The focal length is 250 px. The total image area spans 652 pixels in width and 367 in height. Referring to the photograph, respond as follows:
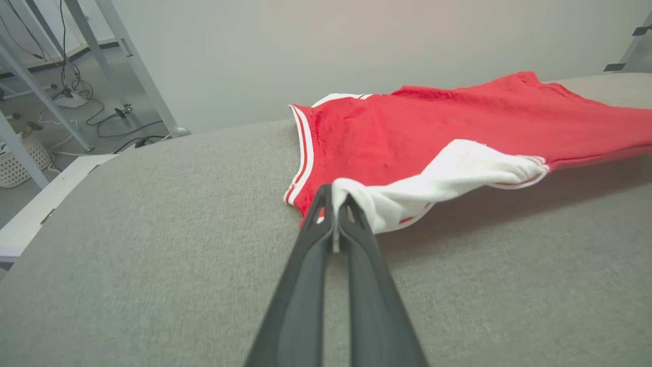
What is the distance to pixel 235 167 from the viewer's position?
29.8 cm

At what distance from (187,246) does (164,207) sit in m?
0.07

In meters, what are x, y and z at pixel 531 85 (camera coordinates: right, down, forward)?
(0.325, -0.142, 0.381)

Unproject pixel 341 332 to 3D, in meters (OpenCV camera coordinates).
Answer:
(0.011, 0.105, 0.164)

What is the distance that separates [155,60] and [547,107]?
27.12 inches

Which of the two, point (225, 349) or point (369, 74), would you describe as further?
point (369, 74)

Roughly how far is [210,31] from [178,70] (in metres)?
0.12

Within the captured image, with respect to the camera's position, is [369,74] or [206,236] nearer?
[206,236]

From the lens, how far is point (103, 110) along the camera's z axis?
1.35m

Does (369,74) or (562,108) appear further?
(369,74)

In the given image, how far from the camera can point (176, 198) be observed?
27.0 cm

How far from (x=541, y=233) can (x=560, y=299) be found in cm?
5.3

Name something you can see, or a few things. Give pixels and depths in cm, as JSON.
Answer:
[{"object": "pale wall", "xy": [254, 50], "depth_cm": 51.4}]

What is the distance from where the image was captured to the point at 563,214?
0.21 metres

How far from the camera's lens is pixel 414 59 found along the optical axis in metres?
0.55

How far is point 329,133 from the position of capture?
31.8cm

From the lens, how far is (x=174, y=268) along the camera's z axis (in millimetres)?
209

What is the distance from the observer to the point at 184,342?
0.549 ft
